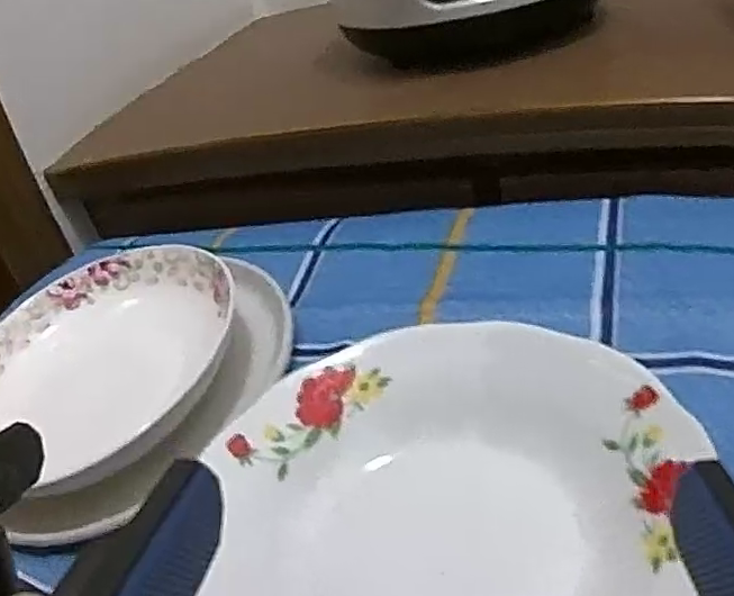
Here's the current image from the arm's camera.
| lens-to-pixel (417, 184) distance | 0.428 m. |
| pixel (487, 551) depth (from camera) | 0.208 m. |
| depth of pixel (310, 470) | 0.247 m. |
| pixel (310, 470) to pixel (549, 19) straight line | 0.340 m. |
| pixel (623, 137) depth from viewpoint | 0.354 m. |
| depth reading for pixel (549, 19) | 0.427 m. |
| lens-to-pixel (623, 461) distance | 0.205 m. |
